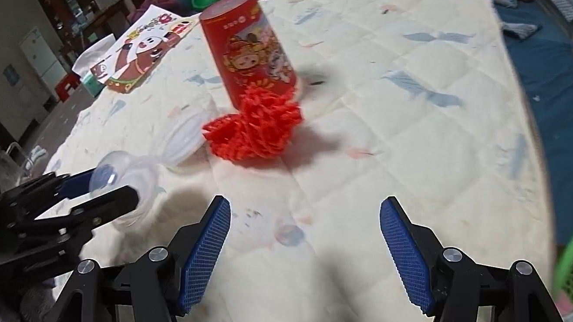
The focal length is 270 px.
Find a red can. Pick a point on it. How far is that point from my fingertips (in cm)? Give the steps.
Where the fingertips would meet: at (306, 205), depth ≈ 12.9 cm
Red can: at (243, 42), depth ≈ 21.9 cm
Forward = object depth - fingertip depth = 21.9 - 12.9 = 9.0 cm
Right of the fingertips ≈ -5.4 cm
Down from the fingertips ≈ -11.3 cm
Total distance = √(forward² + right² + down²) = √(9.0² + (-5.4)² + (-11.3)²) = 15.4 cm
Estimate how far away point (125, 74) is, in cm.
48.9
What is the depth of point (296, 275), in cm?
16.1
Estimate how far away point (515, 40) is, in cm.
68.6
